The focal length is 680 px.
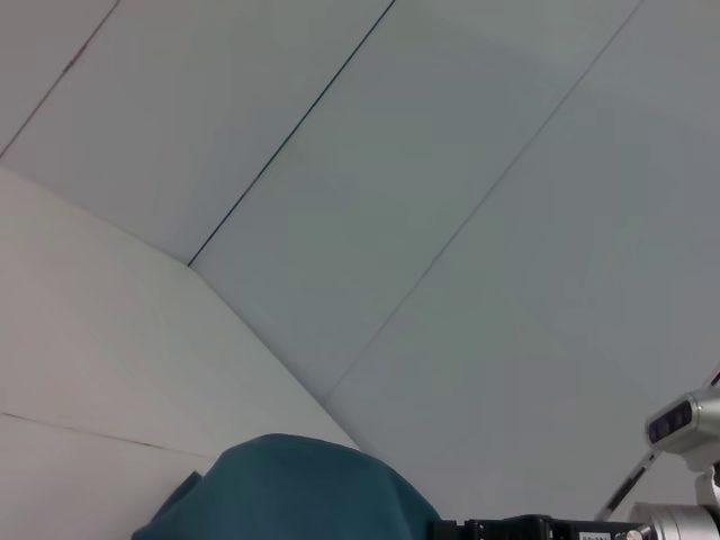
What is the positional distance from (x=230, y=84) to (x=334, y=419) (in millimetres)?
553

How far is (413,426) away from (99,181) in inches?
23.15

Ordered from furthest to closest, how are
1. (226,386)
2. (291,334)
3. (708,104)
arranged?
(291,334), (708,104), (226,386)

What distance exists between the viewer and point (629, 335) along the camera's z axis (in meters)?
0.853

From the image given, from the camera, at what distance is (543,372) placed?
88.6cm

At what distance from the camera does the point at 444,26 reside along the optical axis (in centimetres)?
116.8

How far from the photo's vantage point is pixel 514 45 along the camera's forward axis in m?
1.090

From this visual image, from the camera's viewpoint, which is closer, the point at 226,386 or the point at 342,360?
the point at 226,386

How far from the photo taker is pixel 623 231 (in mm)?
905

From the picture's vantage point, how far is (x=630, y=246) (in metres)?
0.894

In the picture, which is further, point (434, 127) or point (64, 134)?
point (434, 127)

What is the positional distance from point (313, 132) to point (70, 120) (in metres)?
0.419

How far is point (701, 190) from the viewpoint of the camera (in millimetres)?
877

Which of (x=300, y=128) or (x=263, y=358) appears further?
(x=300, y=128)

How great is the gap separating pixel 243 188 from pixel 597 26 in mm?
637

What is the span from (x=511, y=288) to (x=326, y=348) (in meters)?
0.298

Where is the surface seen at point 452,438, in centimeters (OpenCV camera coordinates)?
(13.4, 21.8, 91.3)

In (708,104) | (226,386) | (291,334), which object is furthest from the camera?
(291,334)

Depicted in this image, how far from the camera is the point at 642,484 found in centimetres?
78.5

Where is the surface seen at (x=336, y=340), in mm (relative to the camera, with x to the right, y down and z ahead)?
(-24, 102, 1057)

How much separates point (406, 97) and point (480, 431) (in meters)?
0.572

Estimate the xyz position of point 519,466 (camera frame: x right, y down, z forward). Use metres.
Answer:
(0.208, 0.239, 0.858)

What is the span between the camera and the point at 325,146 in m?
1.203
